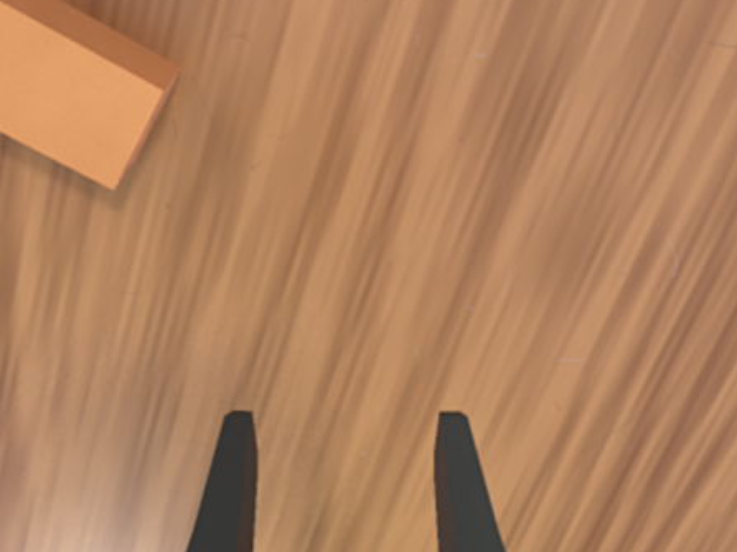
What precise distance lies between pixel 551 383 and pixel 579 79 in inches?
3.53

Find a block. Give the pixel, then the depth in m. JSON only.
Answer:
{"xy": [55, 79], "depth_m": 0.205}

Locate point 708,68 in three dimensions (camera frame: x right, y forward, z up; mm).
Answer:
(87, 235, 53)

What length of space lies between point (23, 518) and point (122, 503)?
0.032 m

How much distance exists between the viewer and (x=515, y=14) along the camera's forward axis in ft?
0.749

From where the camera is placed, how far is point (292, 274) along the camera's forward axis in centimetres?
25.5

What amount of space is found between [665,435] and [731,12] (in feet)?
0.411

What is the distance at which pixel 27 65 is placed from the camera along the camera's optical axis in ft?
0.668

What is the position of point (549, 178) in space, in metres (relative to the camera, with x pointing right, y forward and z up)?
(0.049, 0.246, 0.026)

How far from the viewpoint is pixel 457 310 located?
0.262 meters

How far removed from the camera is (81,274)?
9.98 inches

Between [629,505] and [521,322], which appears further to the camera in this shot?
[629,505]

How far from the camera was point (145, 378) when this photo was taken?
10.54 inches

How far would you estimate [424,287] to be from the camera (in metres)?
0.258

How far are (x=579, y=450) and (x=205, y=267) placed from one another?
0.127 m

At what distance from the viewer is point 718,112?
0.240m
